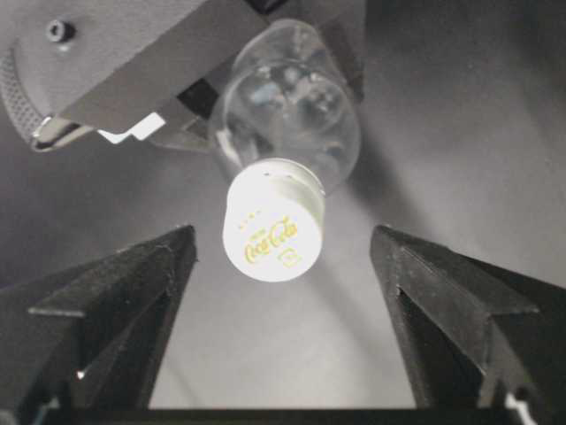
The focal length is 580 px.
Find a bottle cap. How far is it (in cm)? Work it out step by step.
Position in the image: (271, 235)
Opposite edges: (269, 281), (277, 158)
Size in pixels = √((277 − 269)² + (281 − 158)²) = 123 px
Physical size ≈ 3.9 cm
Depth = focal length × physical size ÷ size in pixels = 580 × 3.9 ÷ 123 = 18.4 cm
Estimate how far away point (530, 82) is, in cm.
34.6
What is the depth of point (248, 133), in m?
0.220
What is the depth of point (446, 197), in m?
0.385
